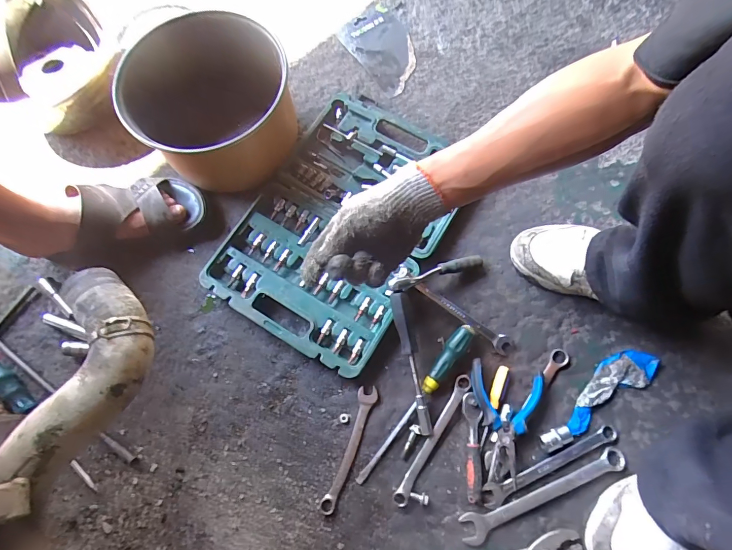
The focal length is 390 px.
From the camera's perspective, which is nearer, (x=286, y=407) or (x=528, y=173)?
(x=528, y=173)

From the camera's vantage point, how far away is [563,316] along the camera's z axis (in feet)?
1.828

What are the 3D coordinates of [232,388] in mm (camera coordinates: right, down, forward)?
(-188, 160, 544)

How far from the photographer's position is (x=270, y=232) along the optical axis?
58.2 cm

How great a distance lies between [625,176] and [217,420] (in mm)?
716

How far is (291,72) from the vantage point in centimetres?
71.7

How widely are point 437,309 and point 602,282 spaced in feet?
0.671

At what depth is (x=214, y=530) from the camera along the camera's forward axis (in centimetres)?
49.5

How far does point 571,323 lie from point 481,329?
13.2cm

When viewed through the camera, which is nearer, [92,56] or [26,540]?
[26,540]

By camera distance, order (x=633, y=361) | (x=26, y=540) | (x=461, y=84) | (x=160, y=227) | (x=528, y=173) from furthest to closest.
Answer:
1. (x=461, y=84)
2. (x=160, y=227)
3. (x=633, y=361)
4. (x=528, y=173)
5. (x=26, y=540)

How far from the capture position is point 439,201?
40.2 cm

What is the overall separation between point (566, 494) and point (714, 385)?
25.1cm

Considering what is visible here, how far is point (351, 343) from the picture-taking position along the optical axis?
538 mm

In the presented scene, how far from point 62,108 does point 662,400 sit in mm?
990

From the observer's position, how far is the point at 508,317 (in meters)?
0.558

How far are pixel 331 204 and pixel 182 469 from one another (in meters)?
0.421

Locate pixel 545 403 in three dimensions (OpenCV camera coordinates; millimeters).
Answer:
(246, 176, 529)

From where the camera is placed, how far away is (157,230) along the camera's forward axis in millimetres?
587

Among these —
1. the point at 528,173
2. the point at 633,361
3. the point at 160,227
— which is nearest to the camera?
the point at 528,173

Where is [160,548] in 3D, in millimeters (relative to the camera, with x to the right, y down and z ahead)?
(-261, 348, 491)

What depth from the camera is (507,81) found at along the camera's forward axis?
2.227ft

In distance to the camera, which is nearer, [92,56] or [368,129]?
[368,129]
